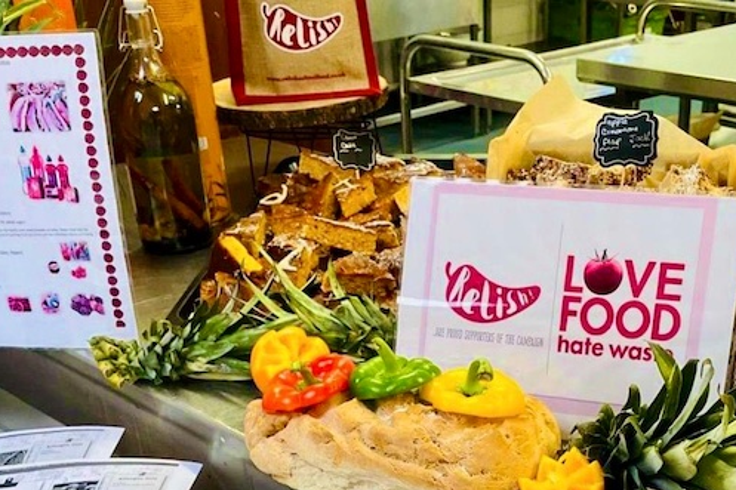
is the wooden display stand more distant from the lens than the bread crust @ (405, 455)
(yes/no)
yes
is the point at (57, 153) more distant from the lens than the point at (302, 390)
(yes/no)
yes
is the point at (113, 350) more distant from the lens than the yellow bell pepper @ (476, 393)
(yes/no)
yes
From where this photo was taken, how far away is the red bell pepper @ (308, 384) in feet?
4.0
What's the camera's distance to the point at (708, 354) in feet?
3.9
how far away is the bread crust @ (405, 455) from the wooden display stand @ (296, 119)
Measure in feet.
2.4
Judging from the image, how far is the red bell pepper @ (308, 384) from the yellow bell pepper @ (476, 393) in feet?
0.5
